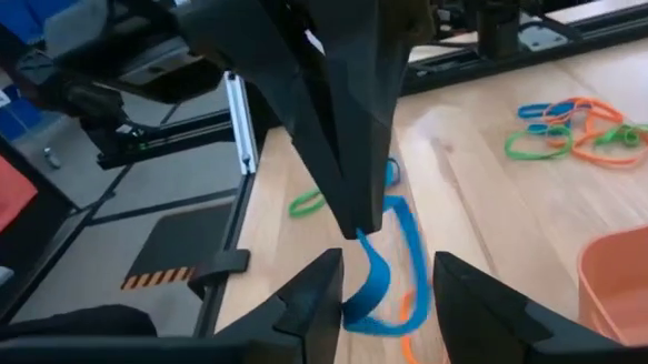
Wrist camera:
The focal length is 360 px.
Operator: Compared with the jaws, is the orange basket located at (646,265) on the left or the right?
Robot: For the orange basket located at (646,265), it's right.
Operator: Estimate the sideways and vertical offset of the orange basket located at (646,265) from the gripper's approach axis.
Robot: Shift 166 millimetres right and 58 millimetres down.
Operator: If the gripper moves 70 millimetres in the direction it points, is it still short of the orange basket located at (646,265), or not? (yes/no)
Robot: Yes
